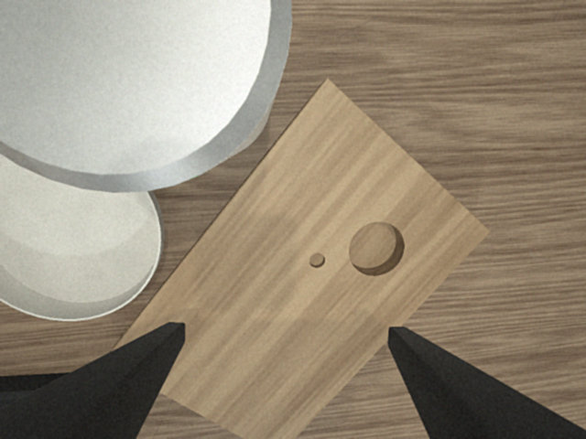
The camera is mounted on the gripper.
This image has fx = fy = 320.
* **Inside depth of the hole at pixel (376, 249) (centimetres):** 1.2
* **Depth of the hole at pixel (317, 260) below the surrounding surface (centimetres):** 0.4
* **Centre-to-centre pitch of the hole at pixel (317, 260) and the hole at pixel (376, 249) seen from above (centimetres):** 3.5
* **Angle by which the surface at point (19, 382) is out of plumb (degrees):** 0
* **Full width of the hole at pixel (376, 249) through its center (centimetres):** 3.3
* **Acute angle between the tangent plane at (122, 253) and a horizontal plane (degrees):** 0
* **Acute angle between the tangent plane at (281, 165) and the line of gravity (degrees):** 90
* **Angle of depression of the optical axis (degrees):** 75
